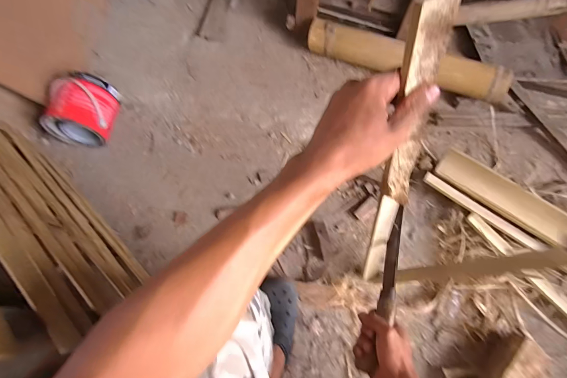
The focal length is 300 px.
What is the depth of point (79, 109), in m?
0.803
